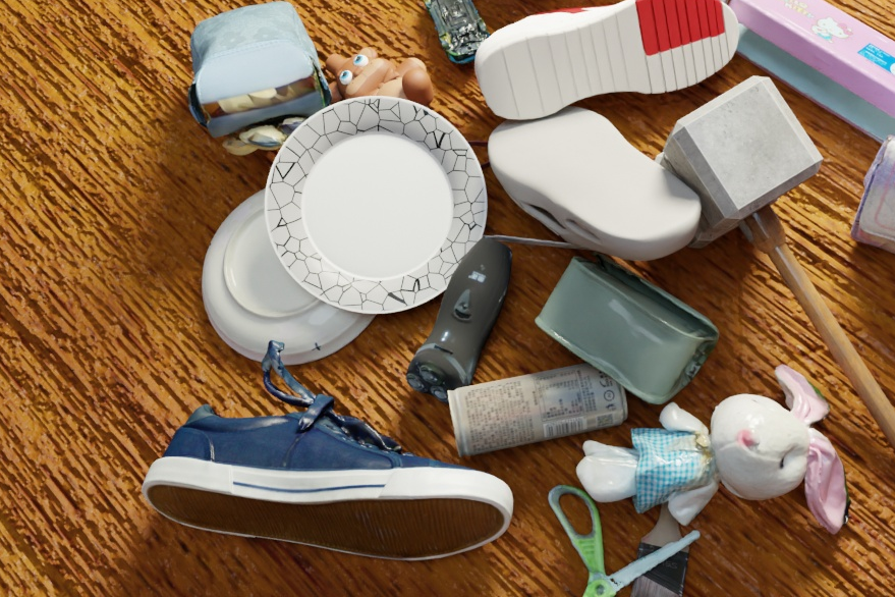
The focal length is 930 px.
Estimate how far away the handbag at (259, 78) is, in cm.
87.2
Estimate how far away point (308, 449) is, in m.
0.682
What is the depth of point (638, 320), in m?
0.705
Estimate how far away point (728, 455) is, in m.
0.629
